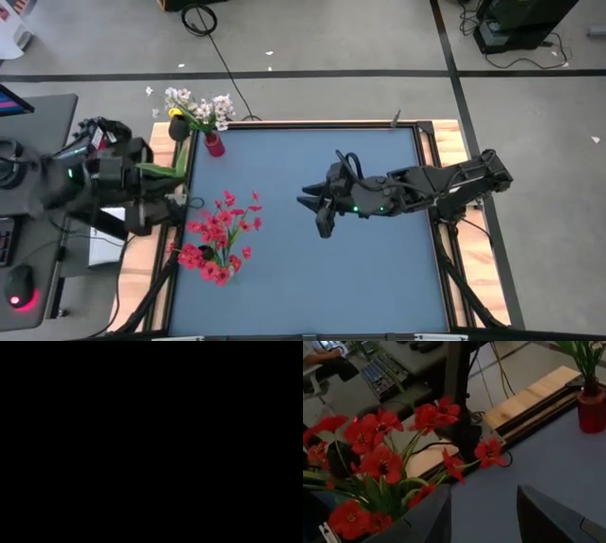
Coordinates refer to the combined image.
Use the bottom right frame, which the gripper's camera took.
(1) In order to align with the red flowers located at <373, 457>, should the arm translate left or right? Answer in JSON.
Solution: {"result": "left"}
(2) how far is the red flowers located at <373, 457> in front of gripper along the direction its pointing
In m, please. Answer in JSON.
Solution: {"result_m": 0.142}
